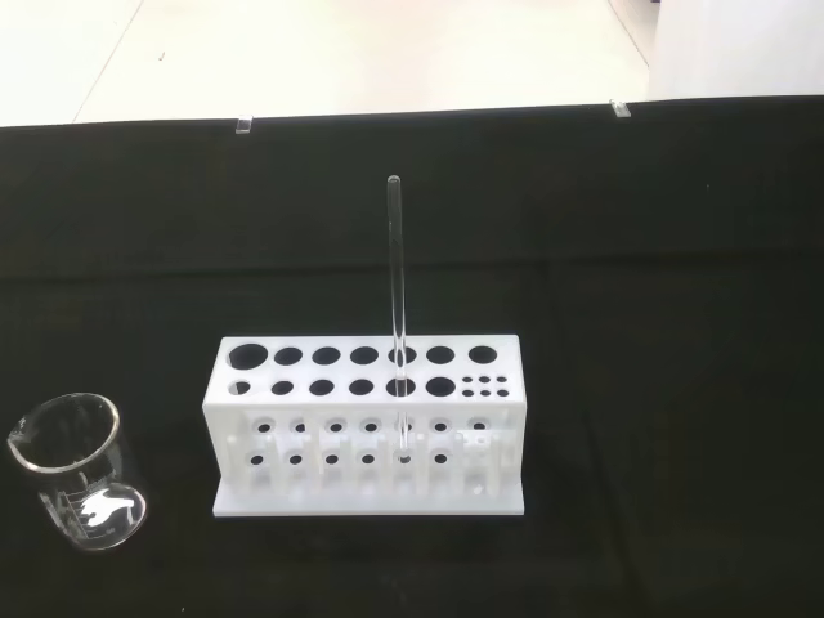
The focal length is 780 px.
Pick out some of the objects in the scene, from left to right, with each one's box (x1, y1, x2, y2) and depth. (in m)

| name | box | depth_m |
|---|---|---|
| clear glass beaker | [6, 394, 147, 551] | 0.558 |
| white test tube rack | [203, 335, 527, 516] | 0.581 |
| glass stirring rod | [388, 175, 411, 464] | 0.482 |

